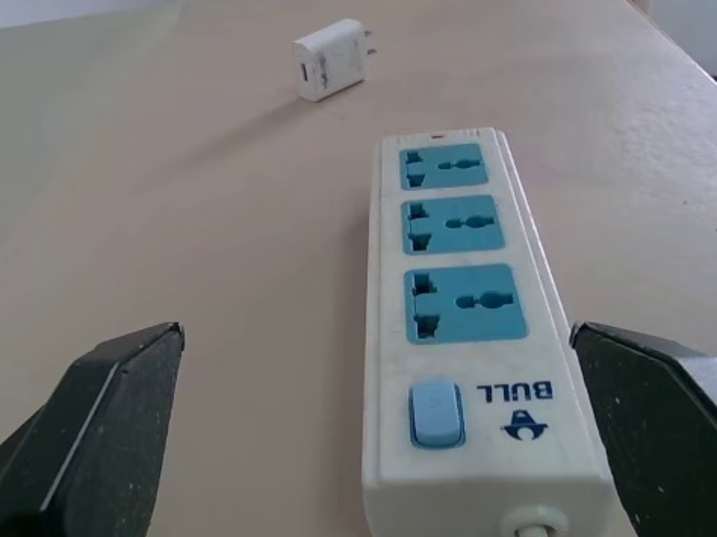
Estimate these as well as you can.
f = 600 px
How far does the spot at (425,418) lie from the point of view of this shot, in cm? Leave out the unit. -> 13.7
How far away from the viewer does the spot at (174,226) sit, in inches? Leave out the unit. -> 11.3
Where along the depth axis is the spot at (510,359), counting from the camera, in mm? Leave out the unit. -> 153
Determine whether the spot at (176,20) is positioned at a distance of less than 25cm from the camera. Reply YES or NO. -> NO.
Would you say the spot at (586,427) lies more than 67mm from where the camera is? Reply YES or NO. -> YES.
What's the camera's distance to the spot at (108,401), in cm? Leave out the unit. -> 7.0
